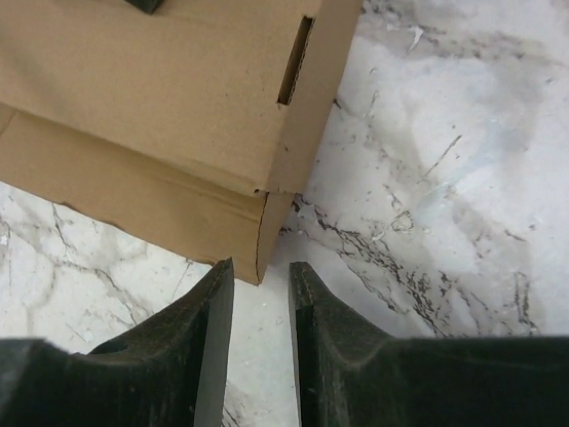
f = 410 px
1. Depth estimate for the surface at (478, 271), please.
171 mm
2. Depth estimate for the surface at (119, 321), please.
224 mm
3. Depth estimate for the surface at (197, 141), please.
146 mm
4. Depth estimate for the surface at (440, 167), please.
174 mm
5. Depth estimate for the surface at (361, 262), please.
185 mm
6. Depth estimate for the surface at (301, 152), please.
165 mm
